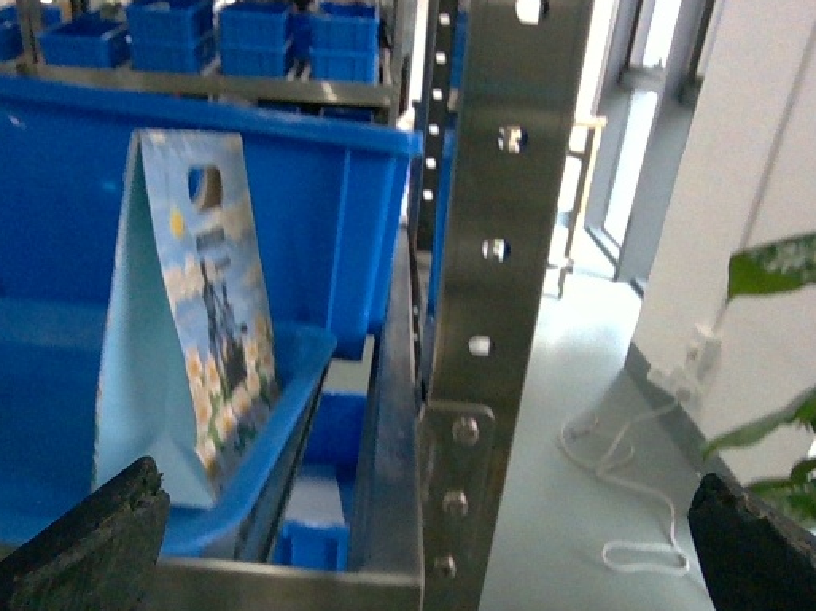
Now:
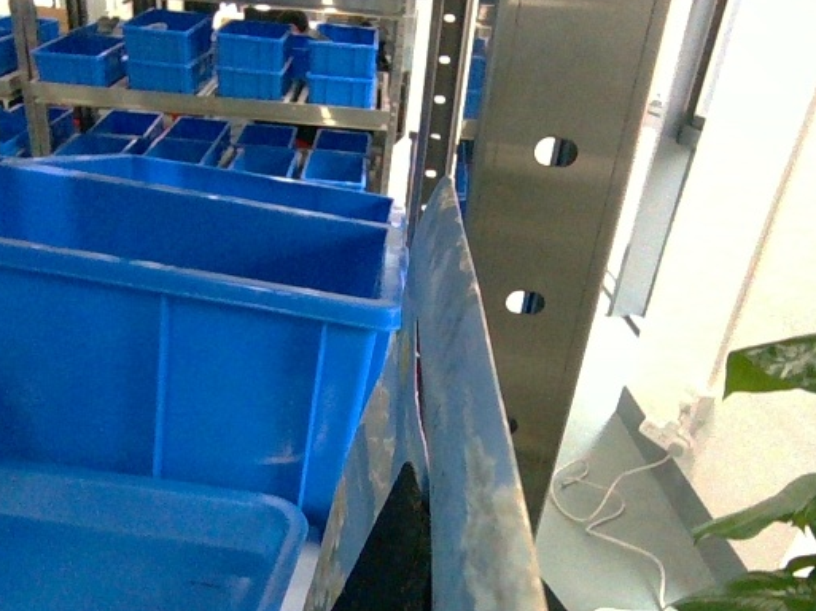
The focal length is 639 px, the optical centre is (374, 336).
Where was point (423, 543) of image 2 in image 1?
on the gripper
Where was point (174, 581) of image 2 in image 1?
hidden
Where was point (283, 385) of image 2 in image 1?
[310, 213]
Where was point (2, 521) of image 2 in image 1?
[53, 351]
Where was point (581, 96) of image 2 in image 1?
out of view
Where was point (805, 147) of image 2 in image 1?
[800, 77]
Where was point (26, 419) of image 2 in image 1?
[71, 258]
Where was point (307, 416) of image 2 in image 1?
[332, 243]
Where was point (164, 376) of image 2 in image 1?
hidden
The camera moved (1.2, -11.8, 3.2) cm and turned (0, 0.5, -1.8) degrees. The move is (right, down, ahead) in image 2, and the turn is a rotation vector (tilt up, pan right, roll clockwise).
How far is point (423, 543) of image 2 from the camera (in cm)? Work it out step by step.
In image 1: it moves with the camera, so can't triangulate
Estimated depth ≈ 7.7 cm
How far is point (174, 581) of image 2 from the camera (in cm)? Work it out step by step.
In image 1: hidden, so can't triangulate
Estimated depth ≈ 38.0 cm
